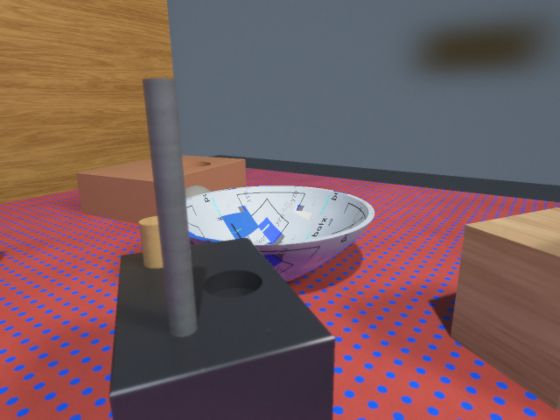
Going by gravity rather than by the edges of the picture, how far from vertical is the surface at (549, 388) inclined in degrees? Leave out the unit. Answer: 0
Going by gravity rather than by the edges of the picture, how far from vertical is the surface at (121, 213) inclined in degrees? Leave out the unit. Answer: 0
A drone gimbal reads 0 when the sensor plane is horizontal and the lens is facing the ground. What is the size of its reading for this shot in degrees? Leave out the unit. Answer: 74
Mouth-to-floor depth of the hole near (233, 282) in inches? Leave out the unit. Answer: 0.3
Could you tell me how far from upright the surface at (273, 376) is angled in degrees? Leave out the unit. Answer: 0
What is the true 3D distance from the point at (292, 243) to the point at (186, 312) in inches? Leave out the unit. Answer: 4.0
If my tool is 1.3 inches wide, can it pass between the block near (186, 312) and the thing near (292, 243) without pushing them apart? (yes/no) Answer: No
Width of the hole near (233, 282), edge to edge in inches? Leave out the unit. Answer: 0.8
